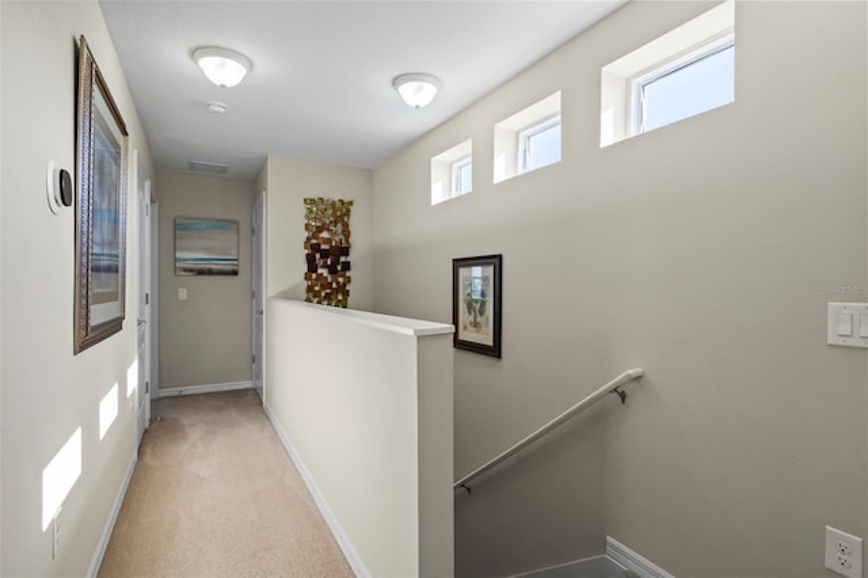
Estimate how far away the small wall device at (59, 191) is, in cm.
137.4
